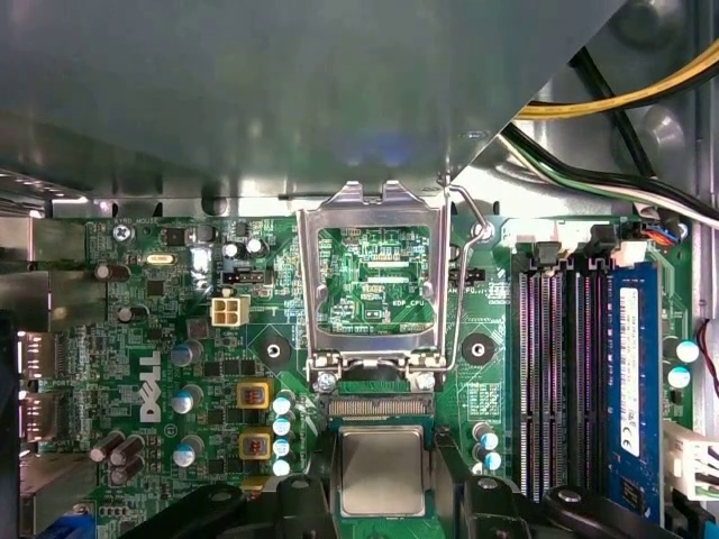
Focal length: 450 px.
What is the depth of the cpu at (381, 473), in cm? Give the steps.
Real size ≈ 3.3 cm
Edge pixels: (381, 425), (381, 517)
Size in pixels = 517 - 425 = 92 px
Depth = focal length · real size / size in pixels = 450 · 3.3 / 92 = 16.1 cm
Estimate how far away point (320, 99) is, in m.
0.077
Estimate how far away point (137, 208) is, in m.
0.169
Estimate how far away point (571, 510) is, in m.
0.097
